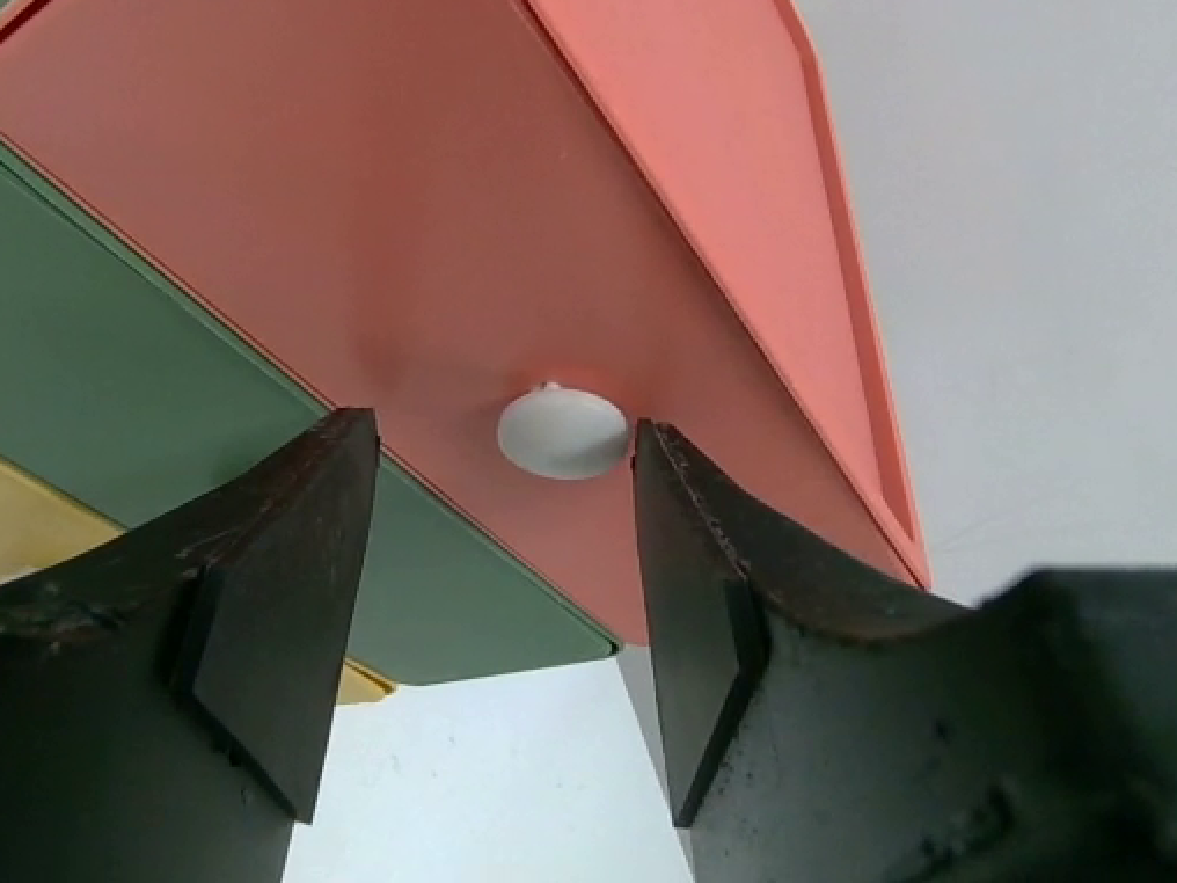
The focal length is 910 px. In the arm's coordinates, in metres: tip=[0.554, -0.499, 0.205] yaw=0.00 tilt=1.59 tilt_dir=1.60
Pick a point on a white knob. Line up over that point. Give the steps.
White knob: at (564, 432)
Going straight down, the gripper lands at: (498, 437)
Error right in the picture: about 0.004 m
Error up in the picture: about 0.000 m
Picture right, in the arm's axes = (cos(yaw), sin(yaw)) = (cos(0.00), sin(0.00)) = (1.000, 0.000)
Picture up, in the arm's axes = (-sin(yaw), cos(yaw)) = (0.000, 1.000)
Move = error right * picture right + error up * picture up = 0.004 * (1.000, 0.000) + 0.000 * (0.000, 1.000) = (0.004, 0.000) m
Target = tip + move = (0.554, -0.499) + (0.004, 0.000) = (0.558, -0.499) m
Distance to move = sqrt(0.004^2 + 0.000^2) = 0.004 m
Lined up before moving (within 0.02 m)? 0.004 < 0.02, so yes
